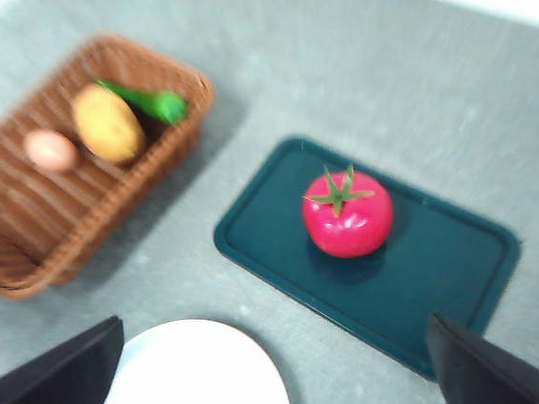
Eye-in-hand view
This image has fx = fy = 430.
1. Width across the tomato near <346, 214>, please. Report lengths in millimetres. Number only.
78
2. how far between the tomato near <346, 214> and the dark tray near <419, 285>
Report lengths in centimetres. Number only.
10.2
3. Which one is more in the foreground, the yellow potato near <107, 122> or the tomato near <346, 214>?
tomato
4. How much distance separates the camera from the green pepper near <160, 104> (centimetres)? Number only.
43.6
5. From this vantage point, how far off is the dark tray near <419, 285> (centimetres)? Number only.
39.4
